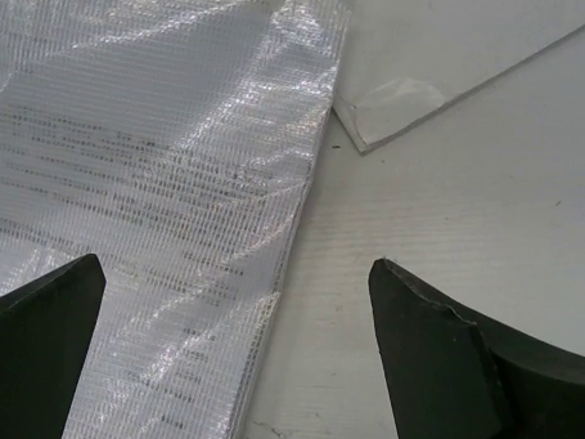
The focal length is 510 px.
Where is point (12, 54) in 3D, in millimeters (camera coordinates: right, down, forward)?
(-156, -92, 266)

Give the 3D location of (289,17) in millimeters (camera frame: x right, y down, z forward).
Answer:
(-2, -105, 261)

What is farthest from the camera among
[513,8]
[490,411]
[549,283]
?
[513,8]

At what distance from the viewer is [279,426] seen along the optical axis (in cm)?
26.7

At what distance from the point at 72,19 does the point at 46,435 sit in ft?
0.742

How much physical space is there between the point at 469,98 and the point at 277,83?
105 millimetres

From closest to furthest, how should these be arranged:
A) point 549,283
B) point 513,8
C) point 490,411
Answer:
point 490,411 < point 549,283 < point 513,8

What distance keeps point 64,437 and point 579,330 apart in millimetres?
275

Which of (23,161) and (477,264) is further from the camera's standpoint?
(23,161)

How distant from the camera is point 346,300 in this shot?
0.272 meters

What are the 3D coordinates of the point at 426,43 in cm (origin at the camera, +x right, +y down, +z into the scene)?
(7.4, -9.7, 28.2)

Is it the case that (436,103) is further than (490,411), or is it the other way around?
(436,103)

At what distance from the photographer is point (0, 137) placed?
28.4cm

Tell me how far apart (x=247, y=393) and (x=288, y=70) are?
0.173m

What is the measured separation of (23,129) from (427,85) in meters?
0.232

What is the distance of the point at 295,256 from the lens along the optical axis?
0.279 metres

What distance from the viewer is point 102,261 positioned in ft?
0.931

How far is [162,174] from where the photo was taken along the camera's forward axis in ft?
0.926

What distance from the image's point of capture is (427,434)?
105 mm

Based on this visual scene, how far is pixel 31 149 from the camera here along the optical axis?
0.286 meters

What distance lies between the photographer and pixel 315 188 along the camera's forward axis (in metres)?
0.281

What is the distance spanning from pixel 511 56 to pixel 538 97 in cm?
2.6
